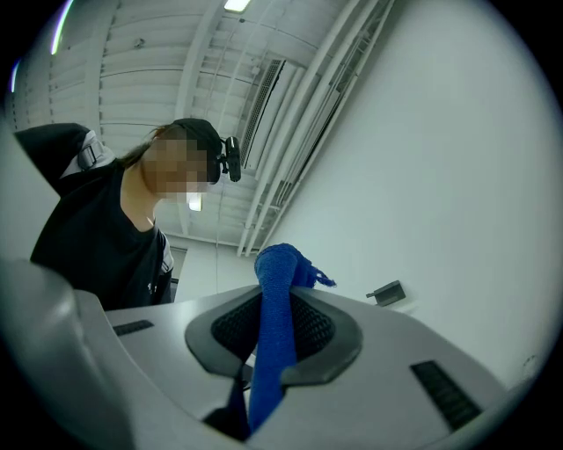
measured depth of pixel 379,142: 740 millimeters
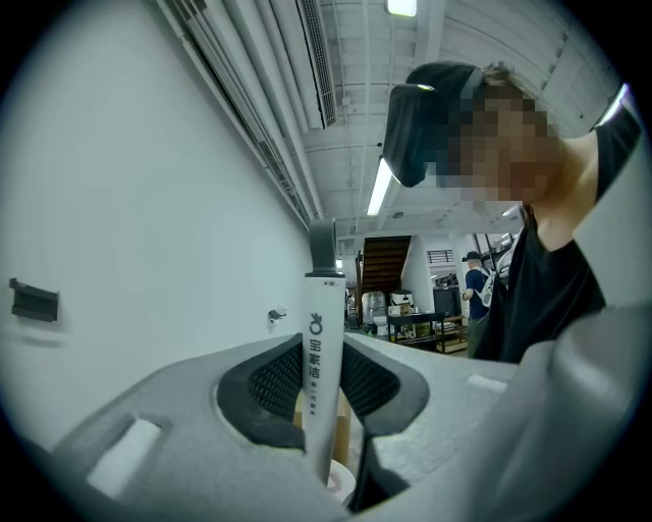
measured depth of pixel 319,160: 1852 millimeters
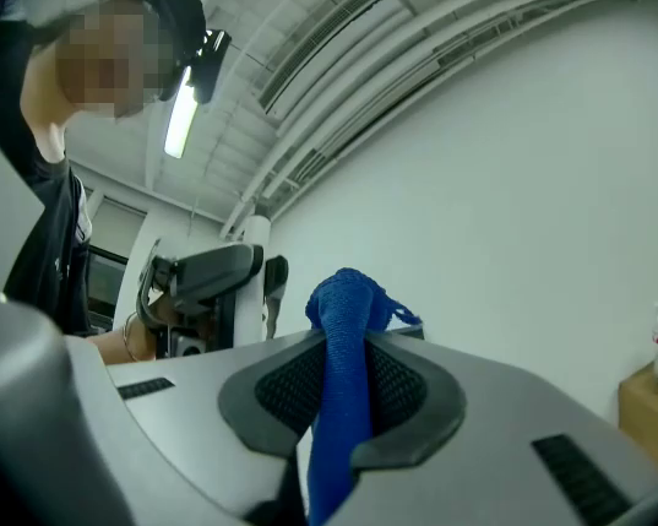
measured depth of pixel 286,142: 1345 millimeters
